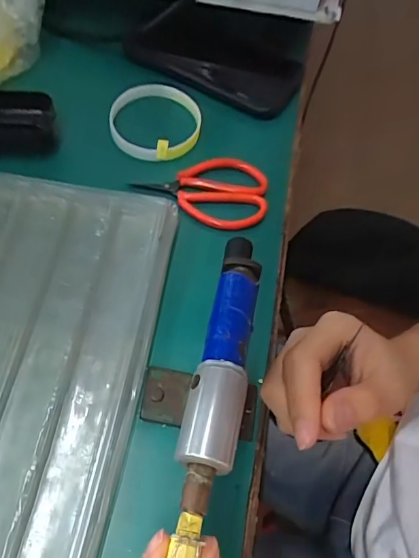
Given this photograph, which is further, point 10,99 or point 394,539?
point 10,99

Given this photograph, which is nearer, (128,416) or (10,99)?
(128,416)

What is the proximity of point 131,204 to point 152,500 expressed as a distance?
234 millimetres

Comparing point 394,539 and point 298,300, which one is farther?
point 298,300

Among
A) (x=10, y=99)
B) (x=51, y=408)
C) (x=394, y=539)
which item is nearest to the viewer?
(x=51, y=408)

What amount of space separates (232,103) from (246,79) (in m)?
0.061

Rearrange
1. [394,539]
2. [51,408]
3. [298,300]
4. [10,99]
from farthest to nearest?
[298,300] > [10,99] > [394,539] > [51,408]

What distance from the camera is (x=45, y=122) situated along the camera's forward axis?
431 millimetres

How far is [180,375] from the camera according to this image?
319 millimetres

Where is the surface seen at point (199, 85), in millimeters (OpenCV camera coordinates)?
(-17, -163, 482)

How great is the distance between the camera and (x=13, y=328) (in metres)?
0.316

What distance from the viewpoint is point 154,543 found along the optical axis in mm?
152

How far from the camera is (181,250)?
0.417 meters

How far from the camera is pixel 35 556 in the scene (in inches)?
8.95

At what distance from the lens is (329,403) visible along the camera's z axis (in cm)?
22.2

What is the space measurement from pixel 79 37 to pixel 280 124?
8.72 inches

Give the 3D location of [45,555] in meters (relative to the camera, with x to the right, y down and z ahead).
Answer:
(-0.100, 0.167, 0.228)

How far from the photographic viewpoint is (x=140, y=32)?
1.602ft

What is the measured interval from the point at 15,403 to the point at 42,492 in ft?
0.213

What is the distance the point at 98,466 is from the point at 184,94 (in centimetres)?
35.3

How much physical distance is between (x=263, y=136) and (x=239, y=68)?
0.086 metres

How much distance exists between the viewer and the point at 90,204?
385 millimetres

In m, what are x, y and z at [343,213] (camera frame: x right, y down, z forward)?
(0.190, -0.077, 0.752)
